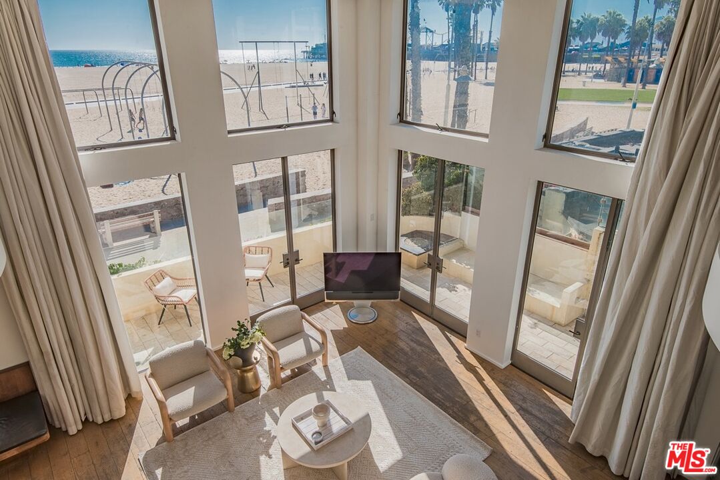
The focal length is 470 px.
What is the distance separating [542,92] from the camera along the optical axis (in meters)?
4.76

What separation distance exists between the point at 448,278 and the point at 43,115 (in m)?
5.13

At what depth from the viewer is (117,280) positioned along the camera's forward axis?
5.54 metres

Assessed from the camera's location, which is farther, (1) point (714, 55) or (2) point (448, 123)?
(2) point (448, 123)

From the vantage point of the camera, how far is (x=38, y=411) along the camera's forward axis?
4797mm

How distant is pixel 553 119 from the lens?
4.94 meters

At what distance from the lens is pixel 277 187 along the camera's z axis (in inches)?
258

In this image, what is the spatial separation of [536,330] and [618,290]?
1.65m

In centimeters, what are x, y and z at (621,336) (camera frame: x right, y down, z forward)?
(240, 89, 434)

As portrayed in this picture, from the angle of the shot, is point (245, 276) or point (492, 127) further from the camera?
point (245, 276)

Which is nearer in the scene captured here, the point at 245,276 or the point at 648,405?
the point at 648,405

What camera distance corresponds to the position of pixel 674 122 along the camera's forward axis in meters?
3.73

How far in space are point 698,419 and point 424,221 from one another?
3.87 m

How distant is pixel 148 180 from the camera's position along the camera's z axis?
211 inches

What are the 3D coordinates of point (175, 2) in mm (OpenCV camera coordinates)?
(-1918, -2478, 4926)

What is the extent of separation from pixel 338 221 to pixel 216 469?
385 centimetres

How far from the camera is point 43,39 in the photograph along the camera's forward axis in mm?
4203

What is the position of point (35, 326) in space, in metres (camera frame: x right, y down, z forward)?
(-3.22, 0.86, 4.70)

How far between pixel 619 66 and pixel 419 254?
3.64 m

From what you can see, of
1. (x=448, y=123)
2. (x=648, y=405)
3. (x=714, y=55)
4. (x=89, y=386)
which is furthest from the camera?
(x=448, y=123)

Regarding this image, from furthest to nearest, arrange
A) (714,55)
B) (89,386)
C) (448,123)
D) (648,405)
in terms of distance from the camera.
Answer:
(448,123), (89,386), (648,405), (714,55)

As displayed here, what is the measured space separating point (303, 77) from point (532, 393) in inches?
196

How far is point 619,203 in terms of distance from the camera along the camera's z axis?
4.60 metres
